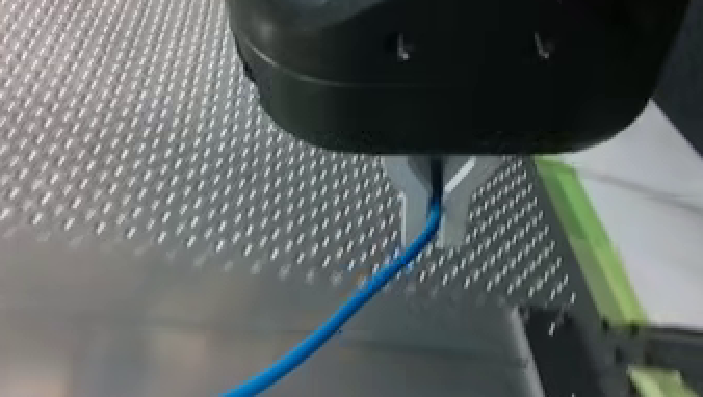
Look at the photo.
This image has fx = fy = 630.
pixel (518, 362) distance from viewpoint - 46.6 centimetres.
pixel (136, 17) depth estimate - 65.3 centimetres.
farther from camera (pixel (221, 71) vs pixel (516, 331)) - Pixel (221, 71).
